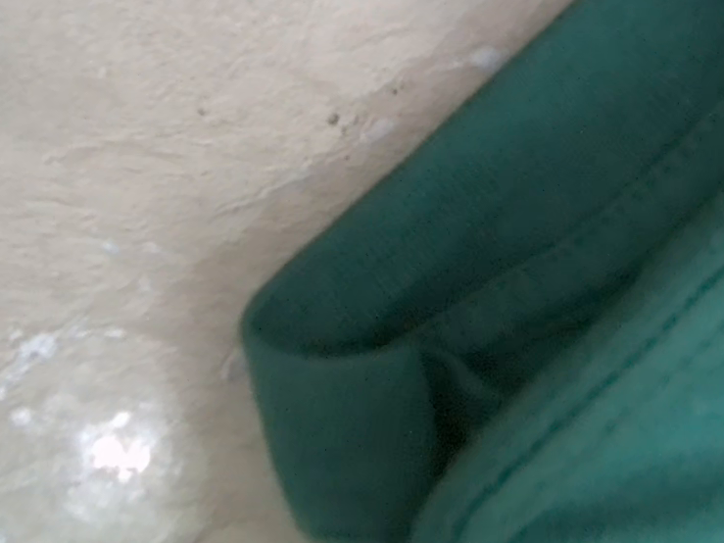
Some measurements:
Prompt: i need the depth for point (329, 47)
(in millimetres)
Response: Approximately 92mm.

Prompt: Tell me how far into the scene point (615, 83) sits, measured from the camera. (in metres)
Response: Approximately 0.087m.

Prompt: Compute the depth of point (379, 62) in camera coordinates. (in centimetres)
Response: Approximately 9.3cm.

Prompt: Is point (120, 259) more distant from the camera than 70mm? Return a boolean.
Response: True

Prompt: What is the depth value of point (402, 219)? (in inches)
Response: Approximately 3.6in.

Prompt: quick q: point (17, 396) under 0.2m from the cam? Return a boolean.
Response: True

